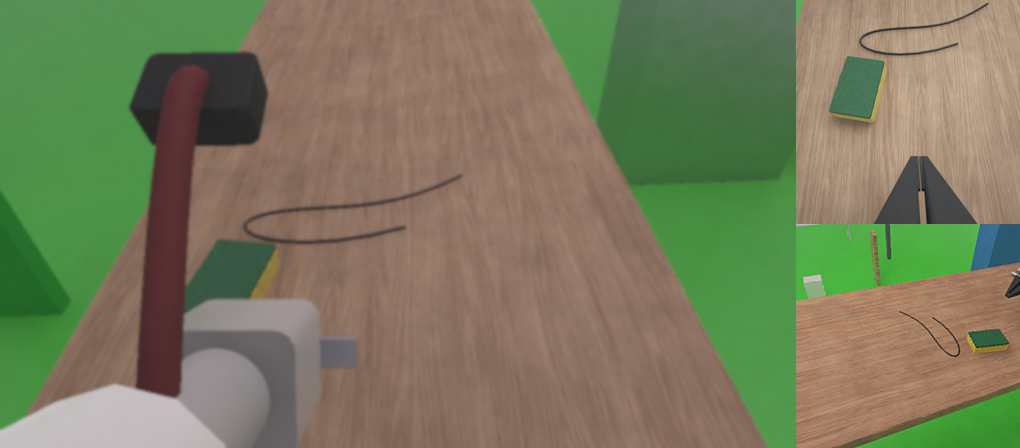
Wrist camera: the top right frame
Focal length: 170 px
Operator: So how far away from us is the spot at (987, 70) in this picture (cm)?
Robot: 25.7 cm.
Operator: the spot at (838, 187) further from lens than the spot at (923, 52)
(Y/N)
Robot: N.
Operator: Which would the camera see as farther away: the spot at (980, 3) or the spot at (926, 96)?
Robot: The spot at (980, 3).
